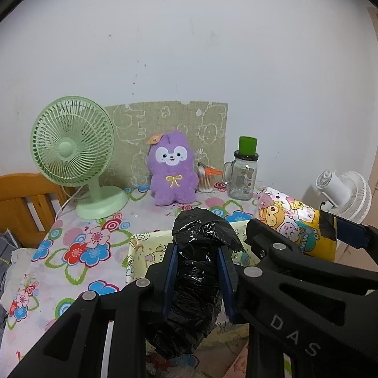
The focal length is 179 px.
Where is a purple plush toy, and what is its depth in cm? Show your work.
Position in the image: (172, 172)
Opposite edges: (149, 172), (194, 166)
Apparent size = √((194 - 149)² + (172 - 166)²) = 45 px
Real size ≈ 12.7 cm
Depth = focal length × real size / apparent size = 179 × 12.7 / 45 = 50.5 cm
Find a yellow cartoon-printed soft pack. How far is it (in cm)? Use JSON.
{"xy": [290, 218], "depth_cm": 11.8}
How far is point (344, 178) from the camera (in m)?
0.60
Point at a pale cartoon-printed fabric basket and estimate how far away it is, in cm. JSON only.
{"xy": [137, 250], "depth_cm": 23.7}
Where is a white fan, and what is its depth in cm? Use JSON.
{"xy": [345, 194], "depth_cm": 54.9}
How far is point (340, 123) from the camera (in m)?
0.59
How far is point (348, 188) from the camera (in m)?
0.55
